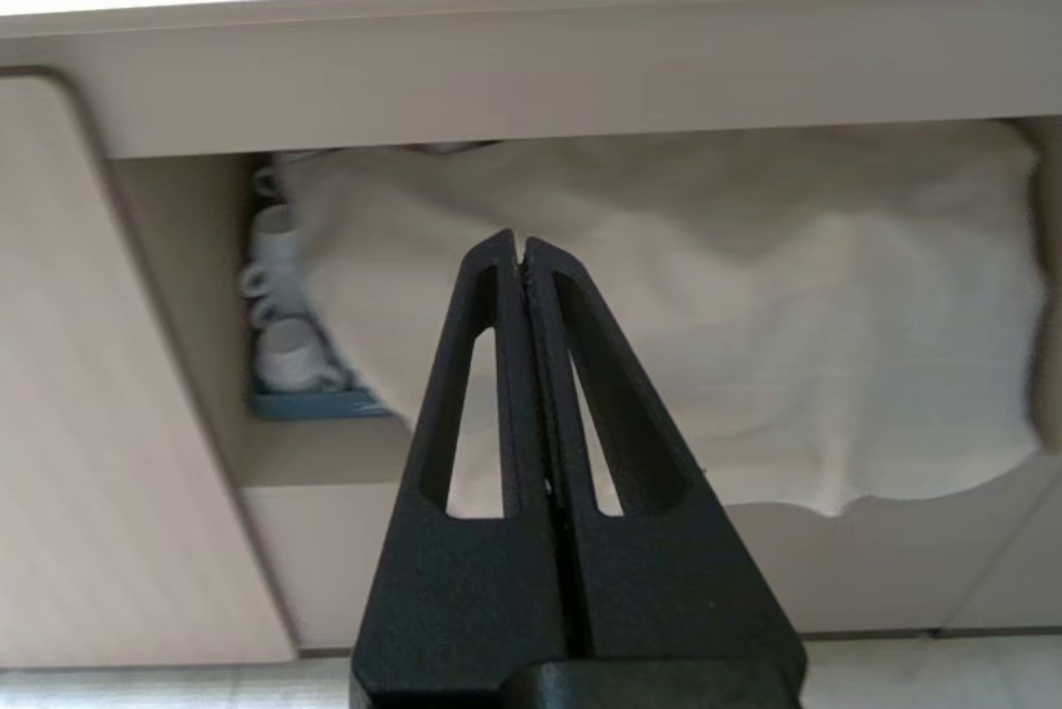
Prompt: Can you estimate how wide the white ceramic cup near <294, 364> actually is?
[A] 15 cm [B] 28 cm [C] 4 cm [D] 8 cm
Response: [D] 8 cm

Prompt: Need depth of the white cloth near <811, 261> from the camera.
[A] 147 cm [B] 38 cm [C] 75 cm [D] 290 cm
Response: [C] 75 cm

